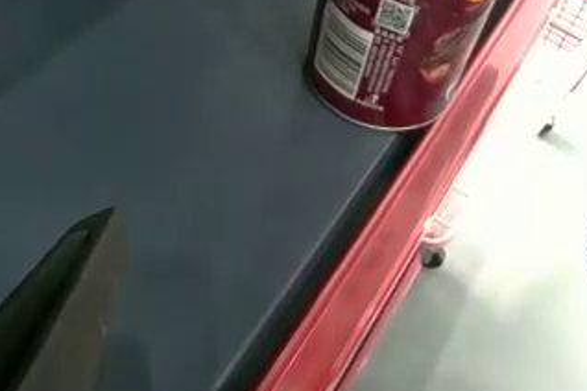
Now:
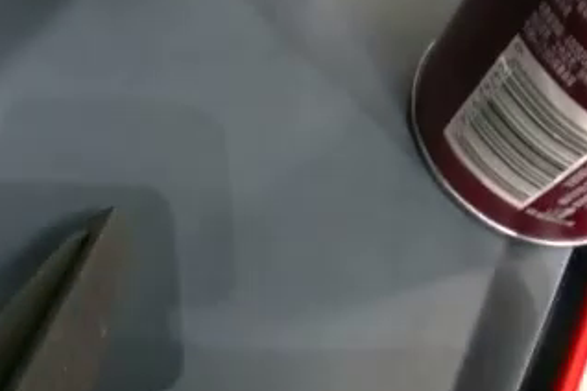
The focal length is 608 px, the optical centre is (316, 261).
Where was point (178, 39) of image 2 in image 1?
[174, 22]
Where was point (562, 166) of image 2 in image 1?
[359, 63]
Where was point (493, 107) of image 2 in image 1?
[327, 39]
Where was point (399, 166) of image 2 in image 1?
[292, 86]
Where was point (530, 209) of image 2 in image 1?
[357, 99]
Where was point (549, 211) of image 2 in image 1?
[366, 98]
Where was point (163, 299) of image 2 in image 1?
[153, 138]
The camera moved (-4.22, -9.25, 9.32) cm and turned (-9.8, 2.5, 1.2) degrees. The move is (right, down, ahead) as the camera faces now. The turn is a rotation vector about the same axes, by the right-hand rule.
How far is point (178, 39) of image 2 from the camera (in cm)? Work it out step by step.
In image 1: (174, 22)
Lens distortion: small
Without the rotation = (174, 22) rotated by (9.8, -2.5, -1.2) degrees = (125, -108)
Shift in y = -108 - 39 = -147 px
Pixels from centre = -108 - 261 = -369 px
Depth = (focal length × move down - pixels from centre × move ahead) / shift = (608 × (-9.25) - (-369) × 9.32) / (-147) = (-5624 - (-3439.08)) / (-147) = -2184.92 / (-147) = 14.9 cm
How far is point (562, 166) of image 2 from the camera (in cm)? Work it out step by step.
In image 1: (359, 63)
Lens distortion: small
Without the rotation = (359, 63) rotated by (9.8, -2.5, -1.2) degrees = (329, -60)
Shift in x = 329 - 562 = -233 px
Pixels from centre = 329 - 316 = 13 px
Depth = (focal length × move right - pixels from centre × move ahead) / shift = (608 × (-4.22) - 13 × 9.32) / (-233) = (-2565.76 - 121.16) / (-233) = -2686.92 / (-233) = 11.5 cm
